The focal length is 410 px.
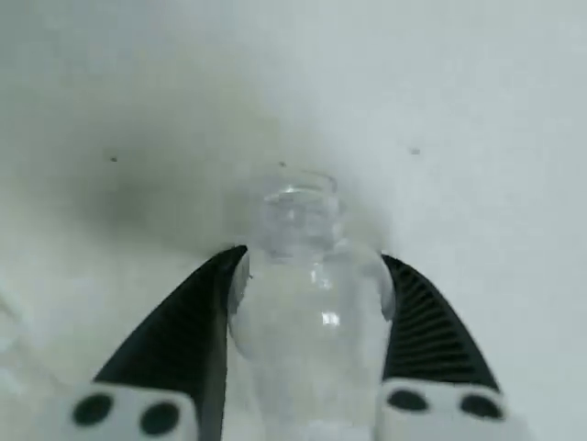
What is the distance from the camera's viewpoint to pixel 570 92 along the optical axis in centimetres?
10.6

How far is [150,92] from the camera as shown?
0.358 ft

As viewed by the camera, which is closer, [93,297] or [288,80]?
[288,80]

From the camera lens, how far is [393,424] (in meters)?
0.07

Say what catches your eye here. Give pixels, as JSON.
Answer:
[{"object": "clear bottle", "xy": [298, 211]}]

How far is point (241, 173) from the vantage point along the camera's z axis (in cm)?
11.7

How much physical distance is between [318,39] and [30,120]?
81mm

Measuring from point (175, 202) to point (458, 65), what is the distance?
8.5 cm

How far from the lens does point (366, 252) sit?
0.12 metres

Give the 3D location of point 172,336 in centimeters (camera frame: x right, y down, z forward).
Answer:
(-2.9, 2.6, 9.4)

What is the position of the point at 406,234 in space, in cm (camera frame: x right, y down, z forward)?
(3.1, 0.4, 12.3)

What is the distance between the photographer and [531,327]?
135 mm

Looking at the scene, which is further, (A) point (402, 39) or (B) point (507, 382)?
(B) point (507, 382)

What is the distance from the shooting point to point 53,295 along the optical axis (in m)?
0.14

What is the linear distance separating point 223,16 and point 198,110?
2.4 centimetres

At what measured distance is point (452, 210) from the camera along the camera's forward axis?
0.391ft

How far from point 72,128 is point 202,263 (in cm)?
5.2
